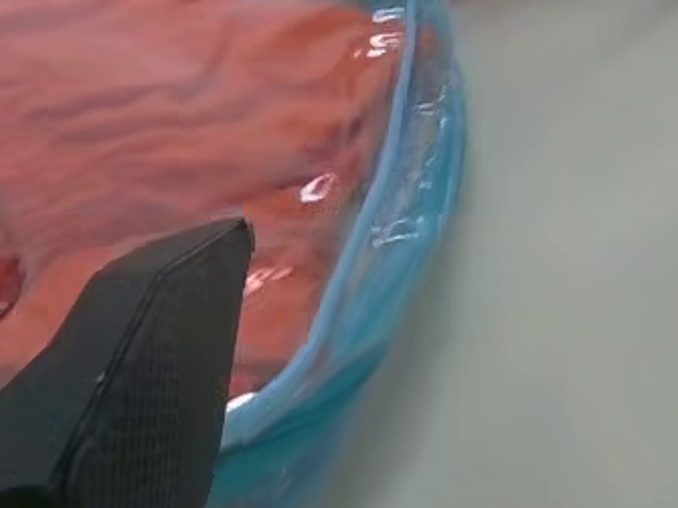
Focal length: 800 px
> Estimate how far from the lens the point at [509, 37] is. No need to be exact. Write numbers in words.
Twelve inches.
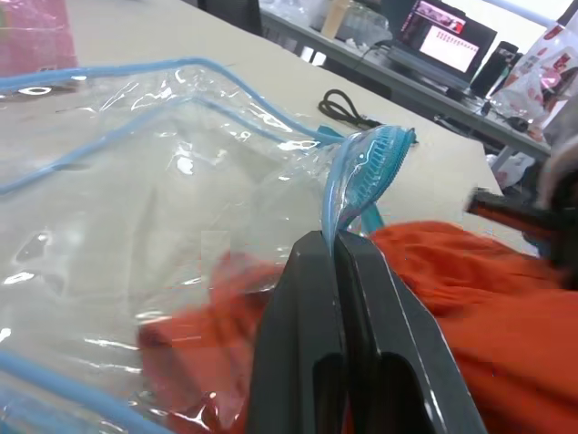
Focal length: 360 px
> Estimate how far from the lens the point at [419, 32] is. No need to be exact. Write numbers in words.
Forty-four inches.
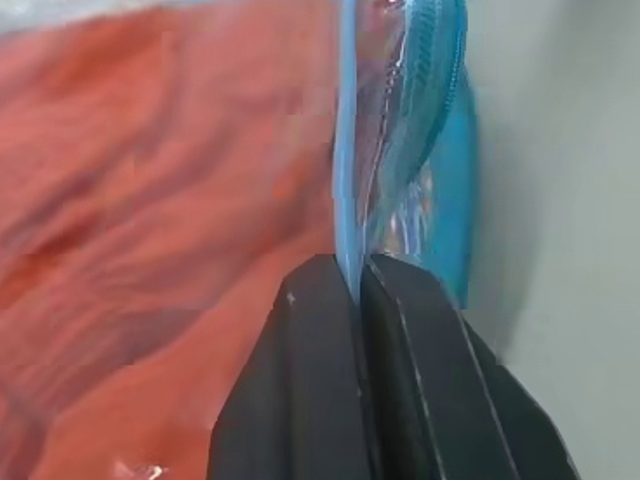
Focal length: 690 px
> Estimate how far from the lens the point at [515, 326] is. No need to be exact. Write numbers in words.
Six inches.
